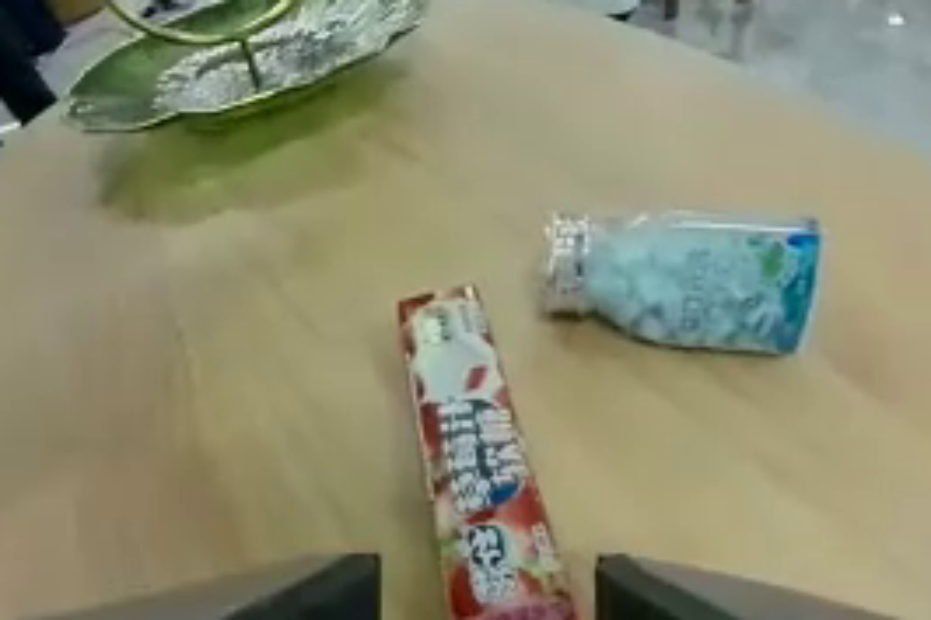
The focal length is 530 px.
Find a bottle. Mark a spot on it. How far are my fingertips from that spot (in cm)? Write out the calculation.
Where the fingertips would meet: pixel (451, 550), depth: about 10.7 cm
Bottle: pixel (677, 281), depth: about 14.7 cm
Ahead = object depth - fingertip depth = 14.7 - 10.7 = 4.0 cm
Right of the fingertips: about 6.2 cm
Down from the fingertips: about -5.8 cm
Distance = sqrt(ahead^2 + right^2 + down^2) = sqrt(4.0^2 + 6.2^2 + (-5.8)^2) = 9.4 cm
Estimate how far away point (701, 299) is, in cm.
14.6
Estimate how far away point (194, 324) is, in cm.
18.7
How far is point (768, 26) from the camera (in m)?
1.51
